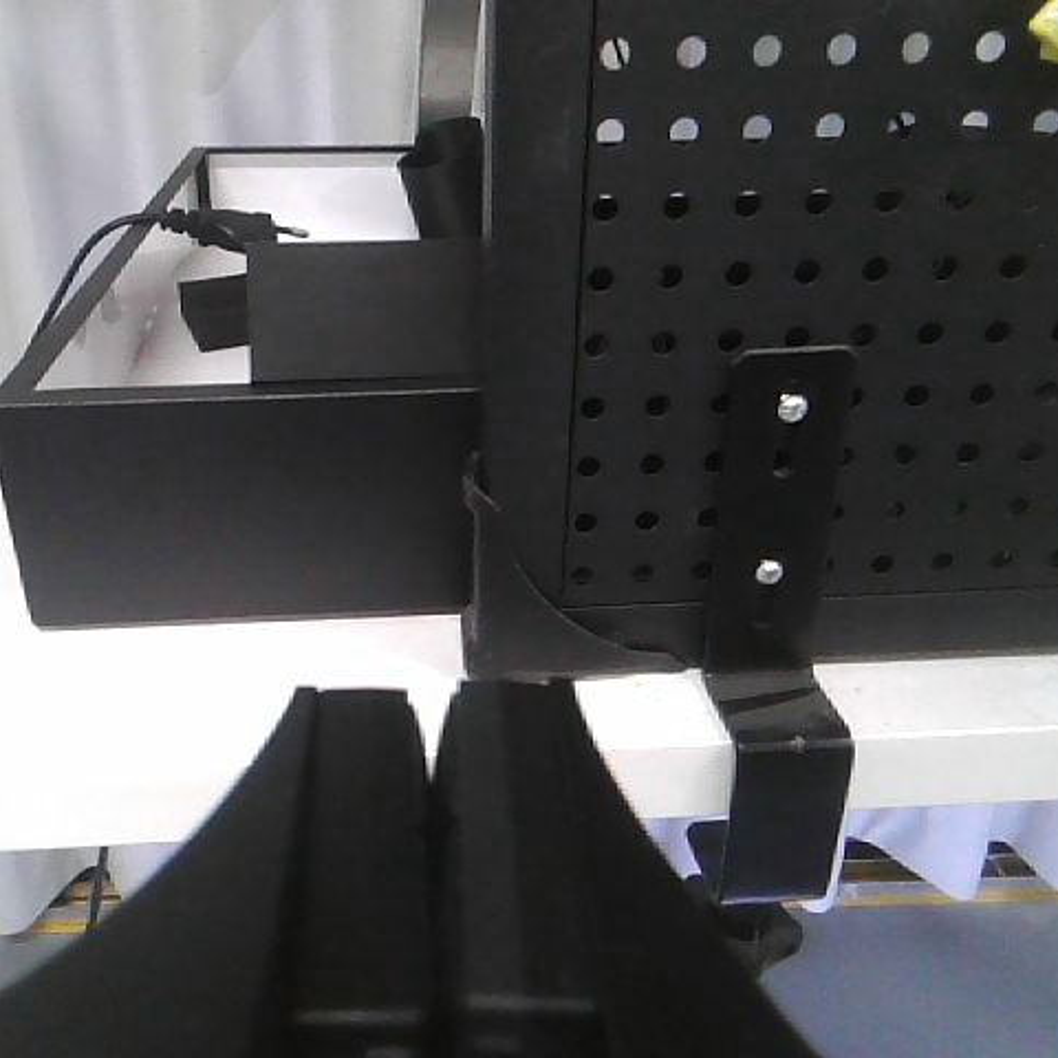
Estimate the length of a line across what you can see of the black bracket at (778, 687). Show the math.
Real size ≈ 14.6 cm
Endpoints: (763, 901), (804, 349)
Size in pixels = √((804 - 763)² + (901 - 349)²) = 554 px
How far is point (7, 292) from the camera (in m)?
0.980
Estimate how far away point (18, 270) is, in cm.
95.9
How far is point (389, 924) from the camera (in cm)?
7.6
